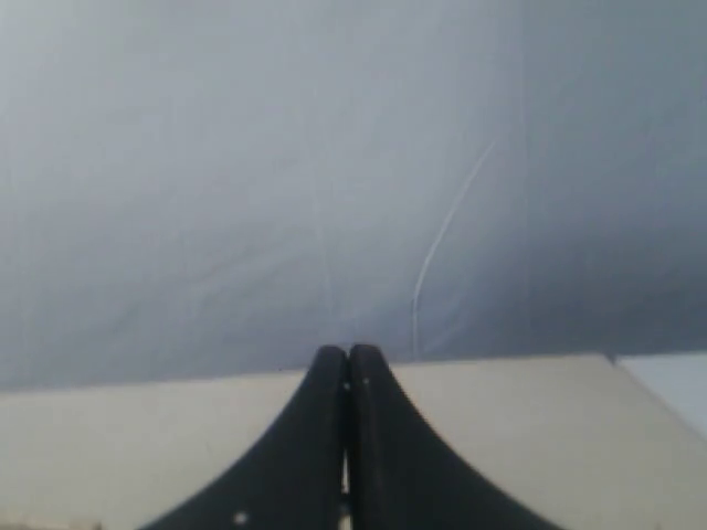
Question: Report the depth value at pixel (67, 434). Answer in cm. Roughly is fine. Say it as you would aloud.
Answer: Sixty centimetres

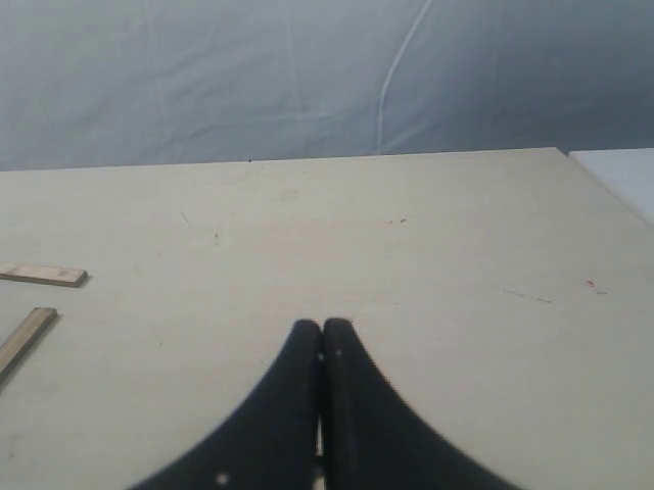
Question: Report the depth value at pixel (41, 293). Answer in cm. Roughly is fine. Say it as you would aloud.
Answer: Forty-five centimetres

